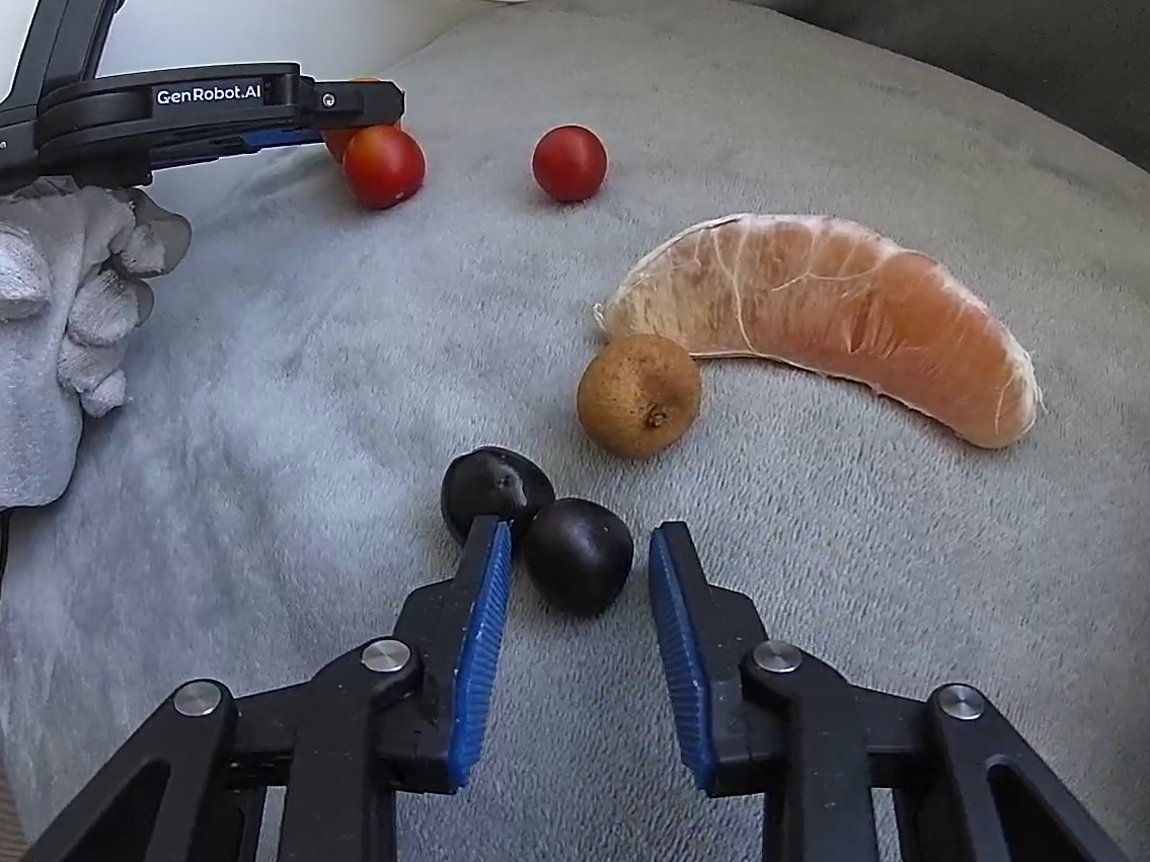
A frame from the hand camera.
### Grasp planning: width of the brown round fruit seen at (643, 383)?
about 0.028 meters

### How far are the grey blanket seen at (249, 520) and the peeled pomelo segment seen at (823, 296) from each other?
about 0.162 meters

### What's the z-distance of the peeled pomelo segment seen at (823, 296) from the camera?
about 0.139 meters

